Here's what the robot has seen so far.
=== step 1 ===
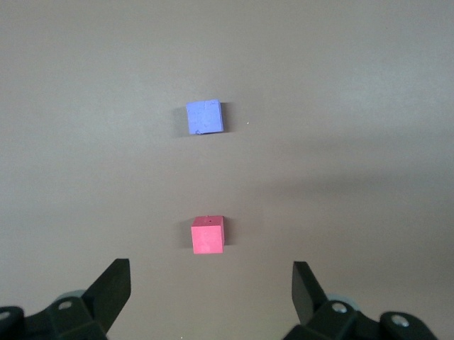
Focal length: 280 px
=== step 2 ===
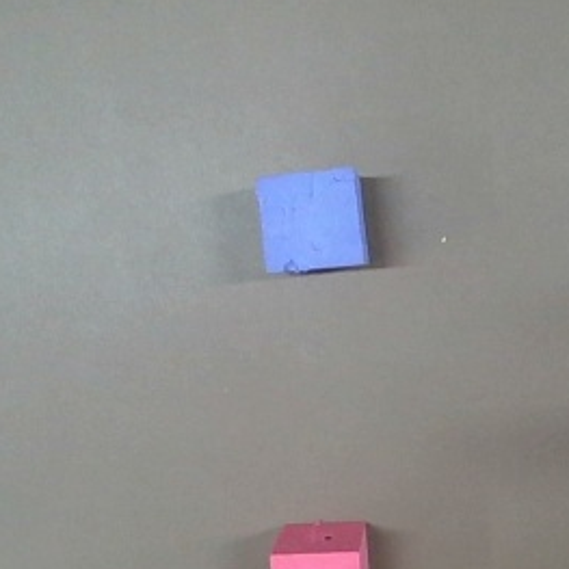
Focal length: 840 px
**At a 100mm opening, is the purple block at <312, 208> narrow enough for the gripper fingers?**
Yes

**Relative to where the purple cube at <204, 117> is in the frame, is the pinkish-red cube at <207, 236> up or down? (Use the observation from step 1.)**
Down

